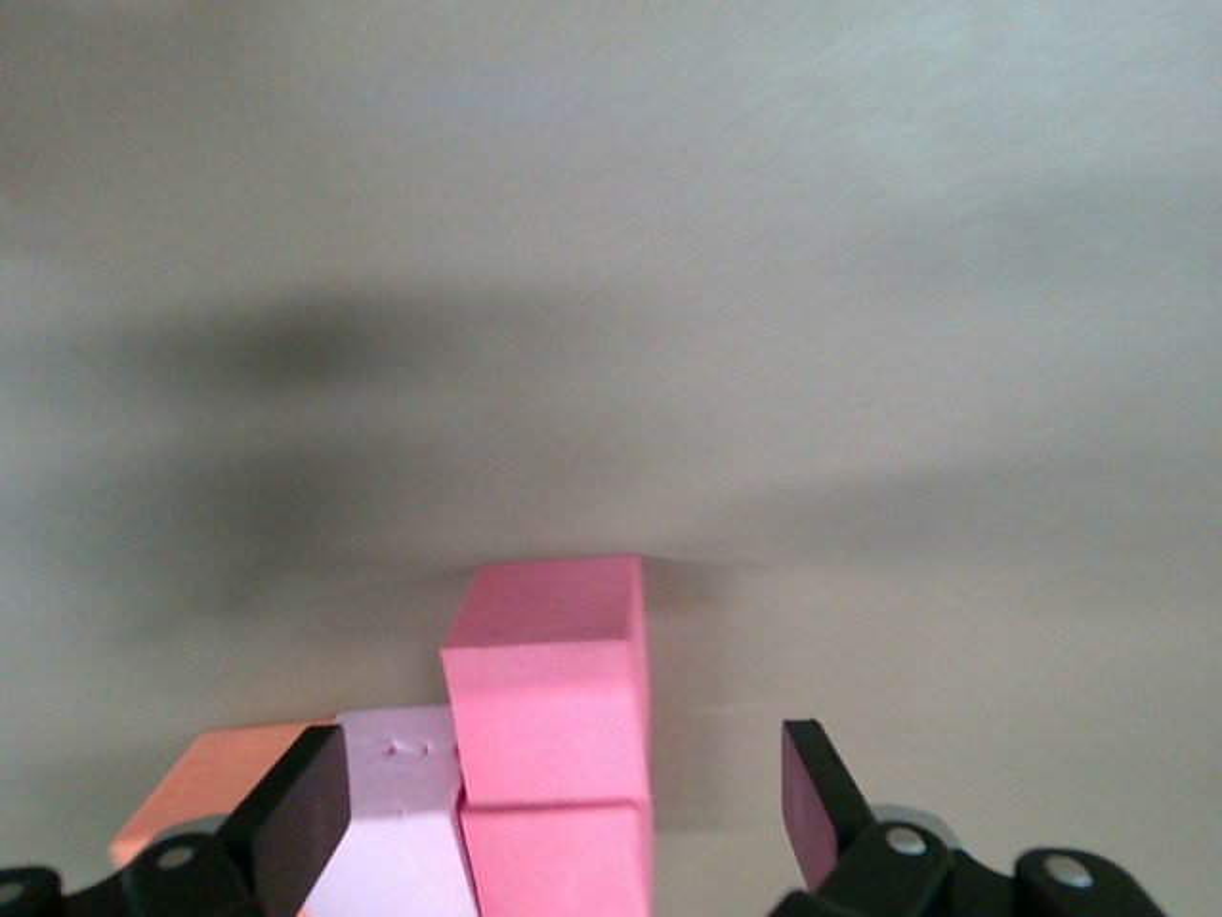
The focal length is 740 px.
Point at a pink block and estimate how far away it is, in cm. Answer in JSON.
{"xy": [545, 663], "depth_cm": 21.9}
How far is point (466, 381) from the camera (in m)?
0.254
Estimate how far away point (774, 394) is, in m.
0.251
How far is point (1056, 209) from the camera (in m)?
0.226
